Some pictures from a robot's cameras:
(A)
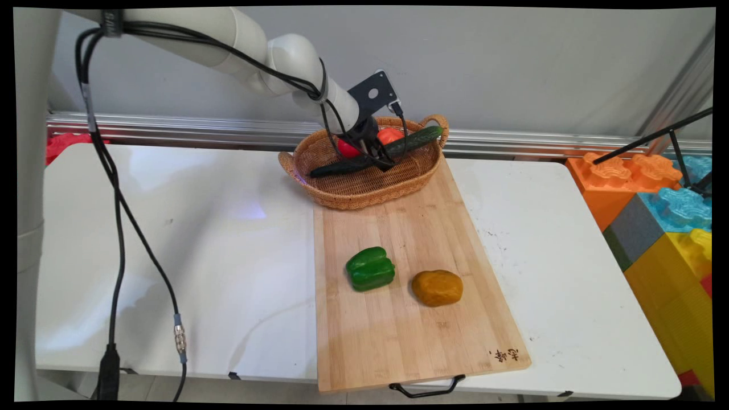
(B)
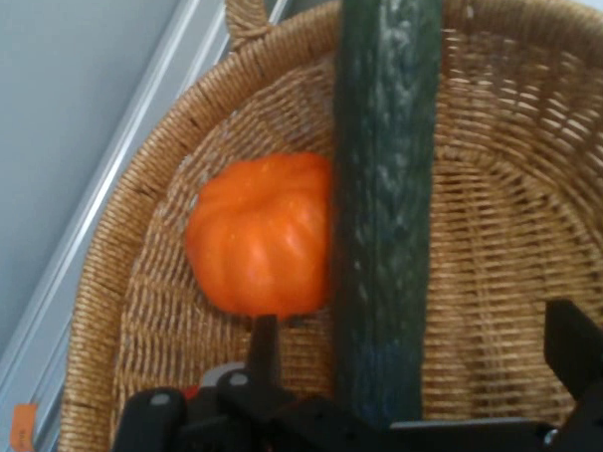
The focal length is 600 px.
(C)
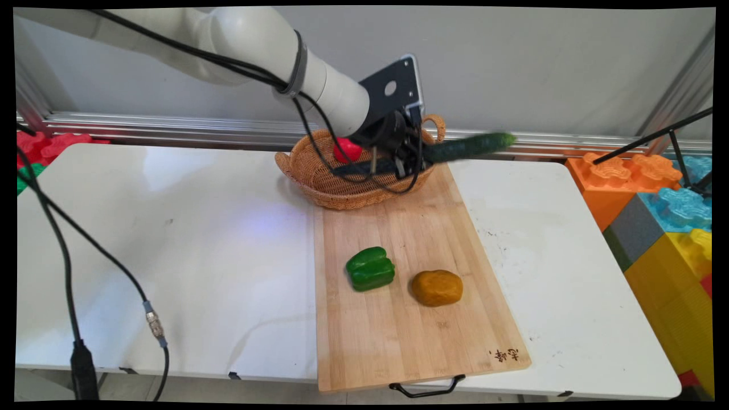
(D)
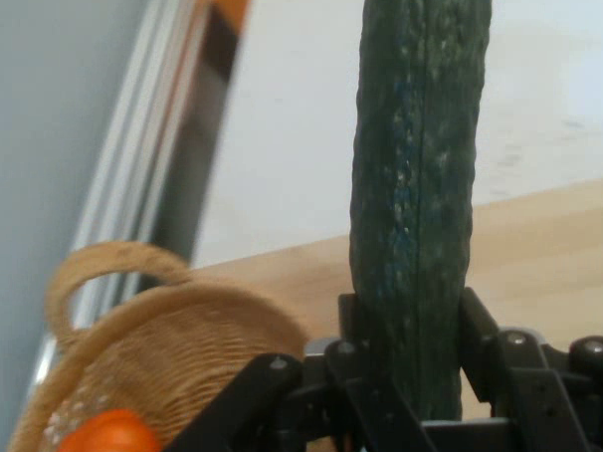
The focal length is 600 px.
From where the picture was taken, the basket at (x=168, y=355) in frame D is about 42.6 centimeters away.
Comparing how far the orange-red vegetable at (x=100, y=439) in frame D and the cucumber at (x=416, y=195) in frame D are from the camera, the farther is the orange-red vegetable.
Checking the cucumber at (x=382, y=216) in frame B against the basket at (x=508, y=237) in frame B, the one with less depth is the cucumber.
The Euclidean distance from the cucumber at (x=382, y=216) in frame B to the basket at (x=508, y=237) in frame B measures 8.3 centimeters.
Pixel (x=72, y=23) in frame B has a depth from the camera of 41.3 centimeters.
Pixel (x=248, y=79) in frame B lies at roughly 27.8 centimeters from the camera.
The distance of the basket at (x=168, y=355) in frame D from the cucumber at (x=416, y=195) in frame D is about 31.4 centimeters.
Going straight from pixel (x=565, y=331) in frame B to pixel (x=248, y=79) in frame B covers 17.9 centimeters.
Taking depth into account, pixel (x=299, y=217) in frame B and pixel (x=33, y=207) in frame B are 27.2 centimeters apart.
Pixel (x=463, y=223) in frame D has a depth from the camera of 16.1 centimeters.
